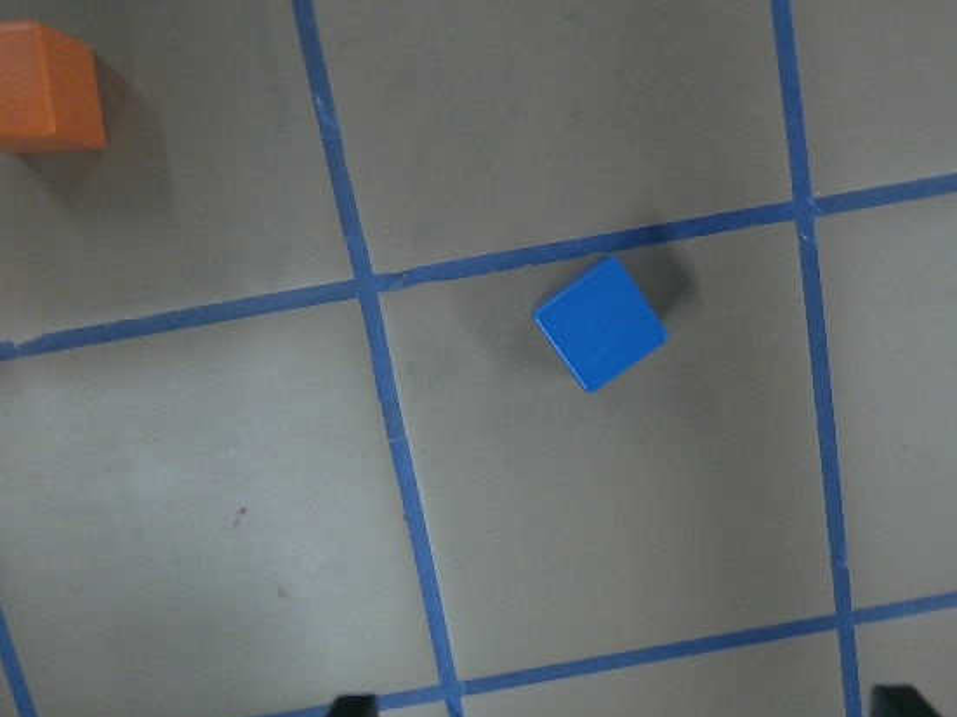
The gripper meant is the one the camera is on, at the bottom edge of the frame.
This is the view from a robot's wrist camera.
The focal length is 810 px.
> how far do the fingers have to go forward to get to the blue block
240 millimetres
> Gripper-frame vertical error to the blue block?
up by 77 millimetres
